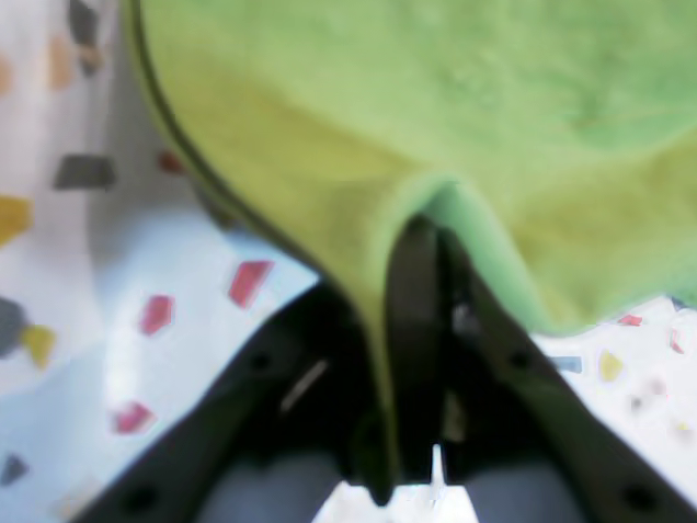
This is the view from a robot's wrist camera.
From the camera, how far is the spot at pixel (646, 364) in centimetres? A rough figure will do. Tell me briefly. -> It's 21 cm away.
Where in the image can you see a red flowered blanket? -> I can't spot any red flowered blanket.
So how far is the spot at pixel (618, 488) from the spot at pixel (677, 197) in centimetres? A rough figure will do. Tell me briefly. -> That's roughly 16 cm.
Locate any fabric with one point. -> (561, 100)
